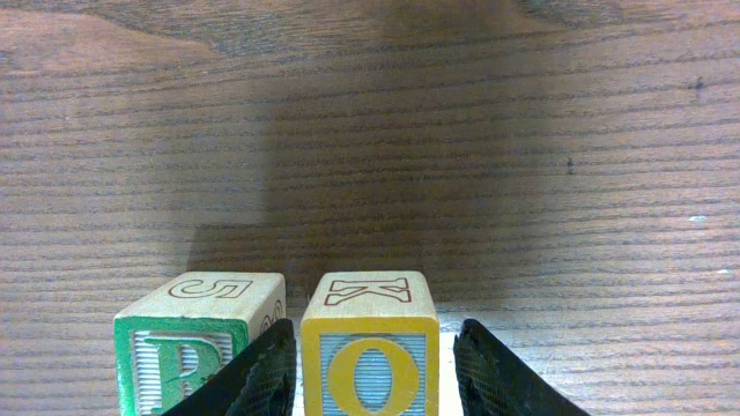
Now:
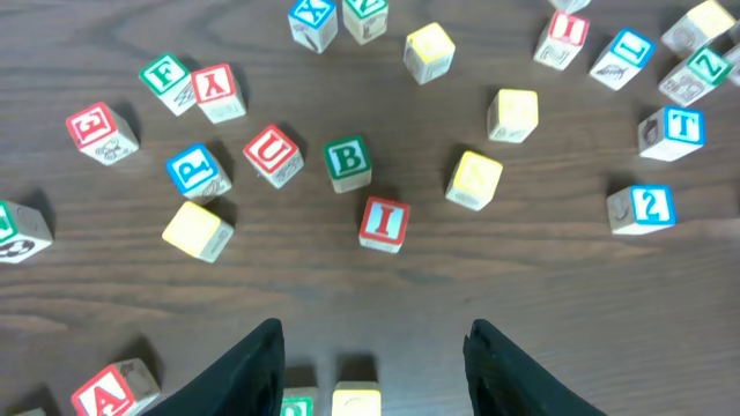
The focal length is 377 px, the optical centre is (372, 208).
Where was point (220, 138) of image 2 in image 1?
out of view
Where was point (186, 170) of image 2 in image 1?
out of view
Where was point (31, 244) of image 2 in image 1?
out of view
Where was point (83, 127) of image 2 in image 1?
out of view
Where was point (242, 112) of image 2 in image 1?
out of view
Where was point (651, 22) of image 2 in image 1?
out of view
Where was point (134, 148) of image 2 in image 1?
out of view
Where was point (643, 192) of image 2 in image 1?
out of view
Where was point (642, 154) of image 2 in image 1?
out of view
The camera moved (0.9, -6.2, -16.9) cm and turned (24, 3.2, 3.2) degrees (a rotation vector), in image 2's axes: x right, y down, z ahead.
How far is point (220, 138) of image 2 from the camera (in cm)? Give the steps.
Match in image 1: out of view, so can't triangulate
Estimated depth ~ 30.7 cm
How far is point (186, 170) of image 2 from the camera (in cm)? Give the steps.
Match in image 1: out of view, so can't triangulate
Estimated depth ~ 26.8 cm
